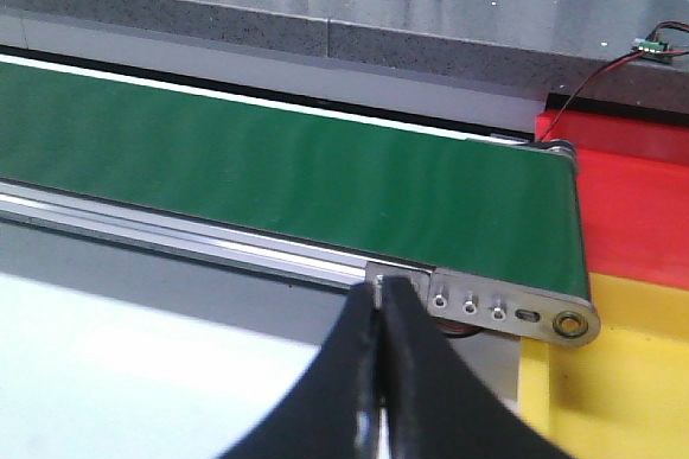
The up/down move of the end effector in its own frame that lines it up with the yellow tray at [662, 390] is 156 mm down.
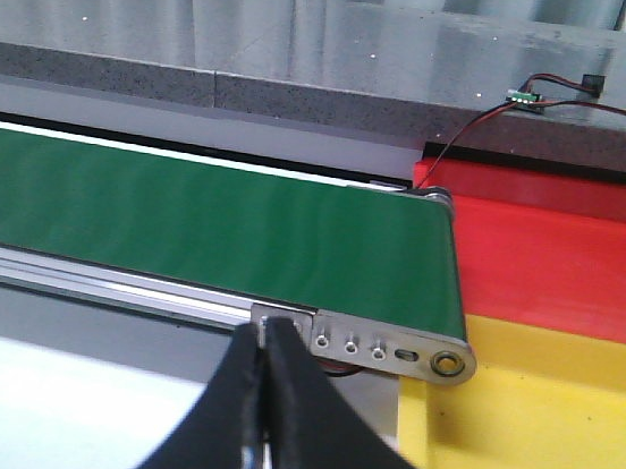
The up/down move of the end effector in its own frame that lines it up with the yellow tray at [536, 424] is 155 mm down.
